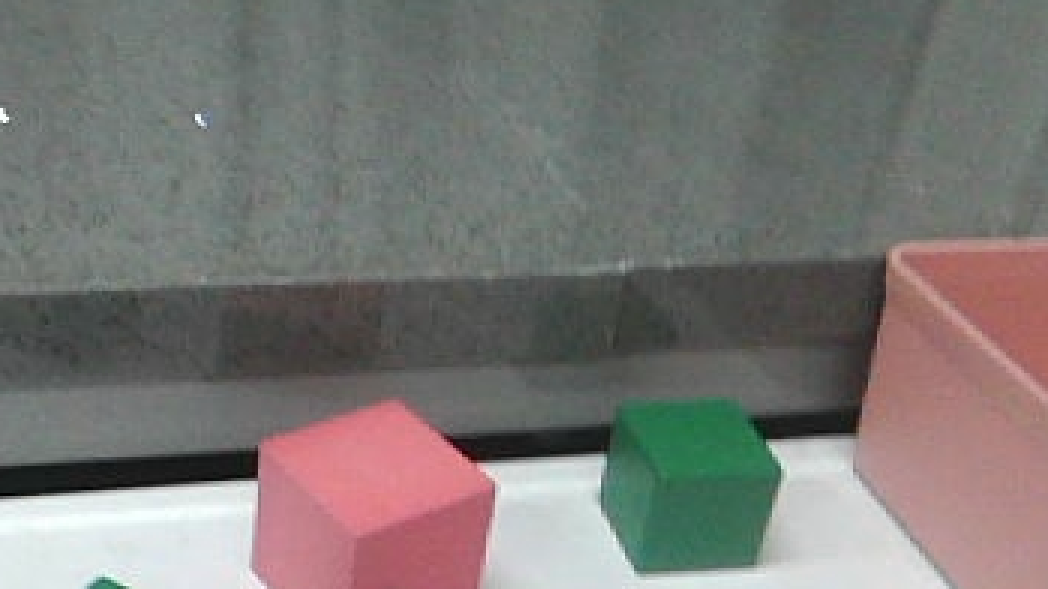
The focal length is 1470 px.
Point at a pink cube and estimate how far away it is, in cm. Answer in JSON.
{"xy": [373, 506], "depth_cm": 48.6}
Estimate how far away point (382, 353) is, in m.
0.561
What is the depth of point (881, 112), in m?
0.726
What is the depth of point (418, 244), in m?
0.566
